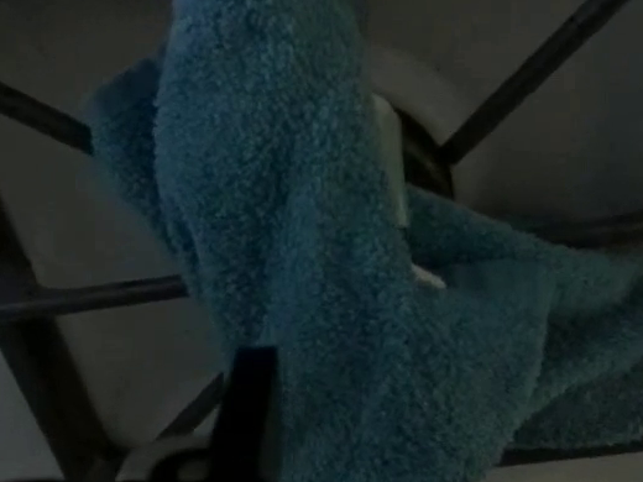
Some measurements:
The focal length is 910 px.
The blue towel at (327, 223) has a depth from the camera of 0.225 m.
The spot at pixel (599, 436) appears at a camera distance of 0.311 m.
Of the pair the spot at pixel (146, 422) and the spot at pixel (246, 308), the one farther out is the spot at pixel (146, 422).
The distance between the camera and the spot at pixel (581, 213) comes out to 0.315 m.
